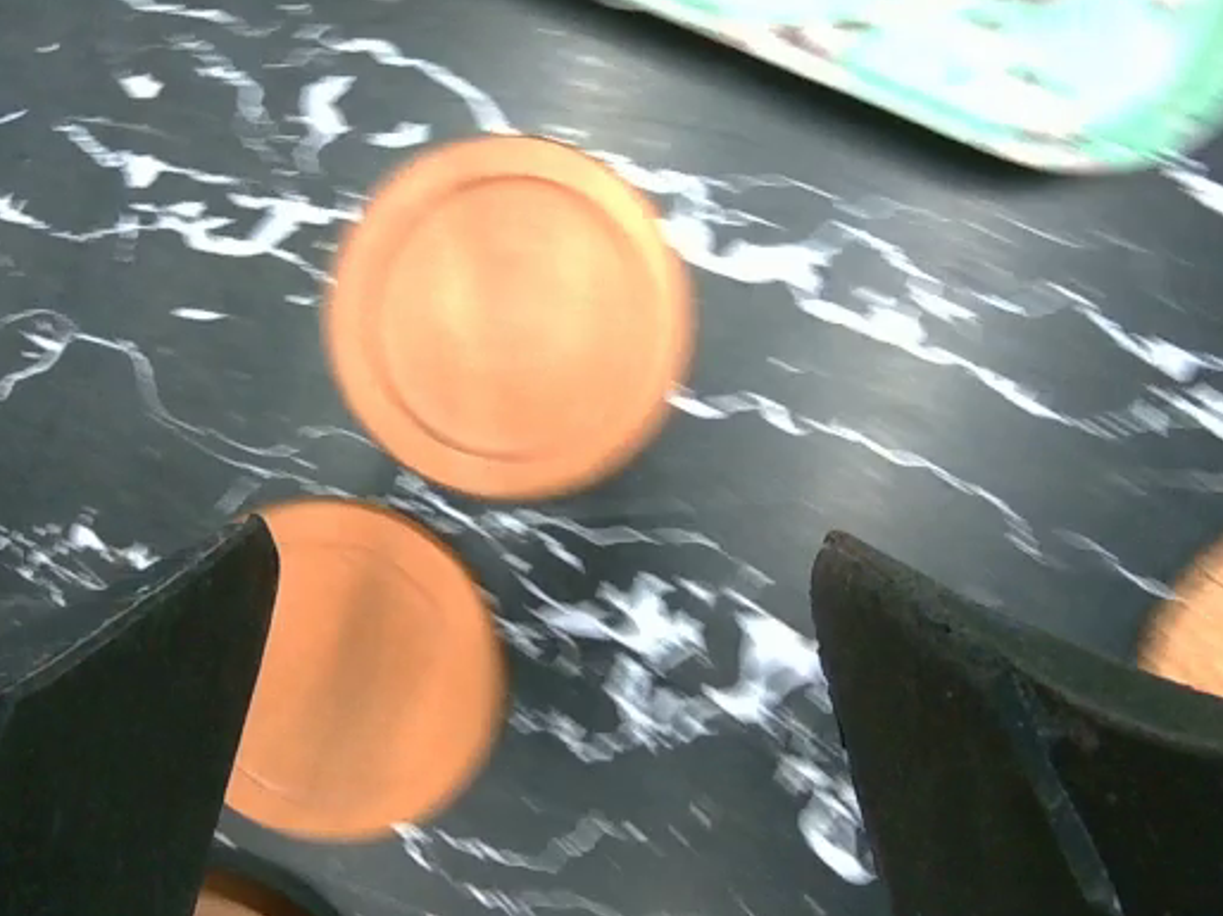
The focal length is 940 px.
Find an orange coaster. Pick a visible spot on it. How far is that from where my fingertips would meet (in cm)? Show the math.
Where the fingertips would meet: at (537, 553), depth ≈ 14.9 cm
Orange coaster: at (510, 315), depth ≈ 23.1 cm
Ahead = object depth − fingertip depth = 23.1 − 14.9 = 8.2 cm
Right of the fingertips ≈ -0.8 cm
Down from the fingertips ≈ -4.8 cm
Straight-line distance = √(ahead² + right² + down²) = √(8.2² + (-0.8)² + (-4.8)²) = 9.5 cm
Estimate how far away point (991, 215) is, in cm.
23.0
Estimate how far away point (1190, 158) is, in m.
0.227
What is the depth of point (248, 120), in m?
0.236
